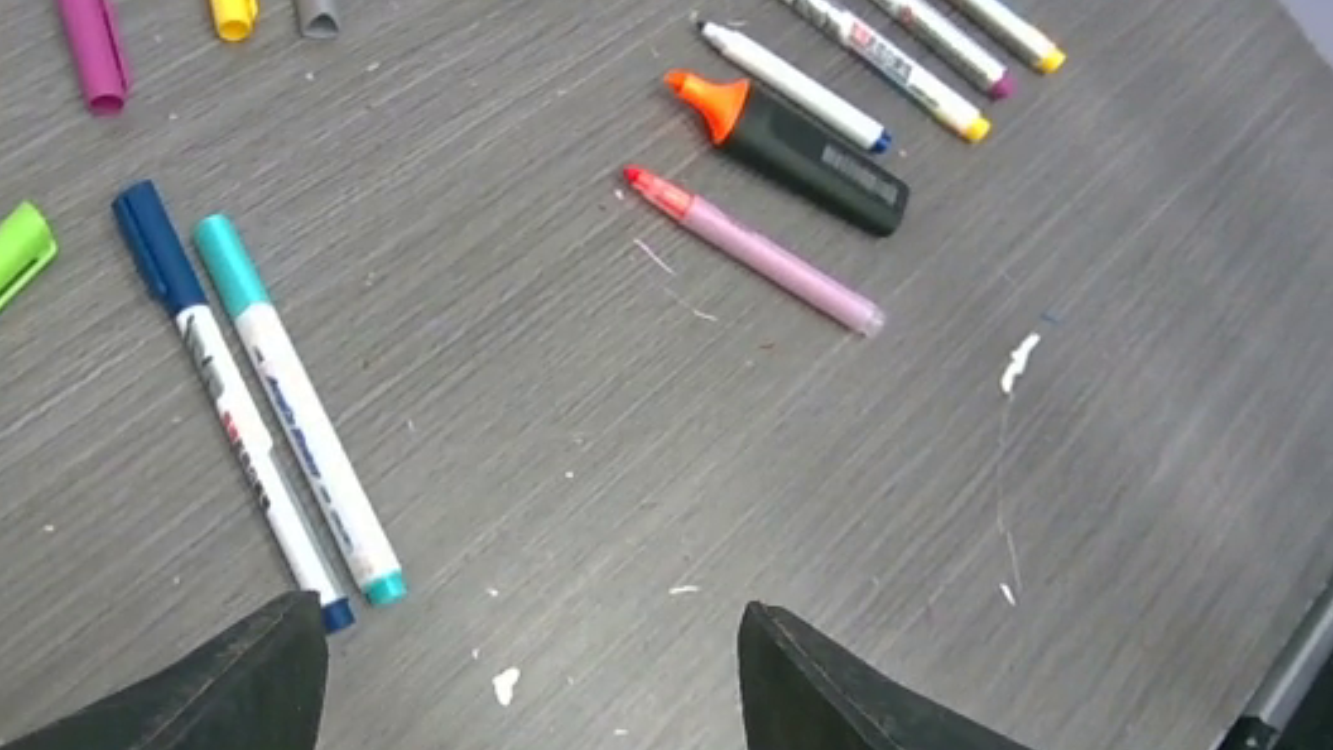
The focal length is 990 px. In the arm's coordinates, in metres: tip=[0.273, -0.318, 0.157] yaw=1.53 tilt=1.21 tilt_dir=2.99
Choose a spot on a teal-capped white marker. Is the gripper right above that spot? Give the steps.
Teal-capped white marker: pixel (231, 268)
Going straight down, the gripper lands at: (393, 711)
Gap right in the image ≈ -0.055 m
Gap up in the image ≈ 0.121 m
Image right, in the arm's axes = (cos(yaw), sin(yaw)) = (cos(1.53), sin(1.53)) = (0.041, 0.999)
Image up, in the arm's axes = (-sin(yaw), cos(yaw)) = (-0.999, 0.041)
Move = gap right × image right + gap up × image up = -0.055 × (0.041, 0.999) + 0.121 × (-0.999, 0.041) = (-0.123, -0.050) m
New position = tip + move = (0.273, -0.318) + (-0.123, -0.050) = (0.150, -0.368) m
Length of the move = √((-0.123)² + (-0.050)²) = 0.133 m
Lined up (within 0.02 m)? 0.133 ≥ 0.02, so no
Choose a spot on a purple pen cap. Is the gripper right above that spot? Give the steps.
Purple pen cap: pixel (84, 11)
Going straight down, the gripper lands at: (393, 711)
Gap right in the image ≈ -0.104 m
Gap up in the image ≈ 0.196 m
Image right, in the arm's axes = (cos(yaw), sin(yaw)) = (cos(1.53), sin(1.53)) = (0.041, 0.999)
Image up, in the arm's axes = (-sin(yaw), cos(yaw)) = (-0.999, 0.041)
Move = gap right × image right + gap up × image up = -0.104 × (0.041, 0.999) + 0.196 × (-0.999, 0.041) = (-0.200, -0.096) m
New position = tip + move = (0.273, -0.318) + (-0.200, -0.096) = (0.073, -0.414) m
Length of the move = √((-0.200)² + (-0.096)²) = 0.222 m
Lined up (within 0.02 m)? 0.222 ≥ 0.02, so no
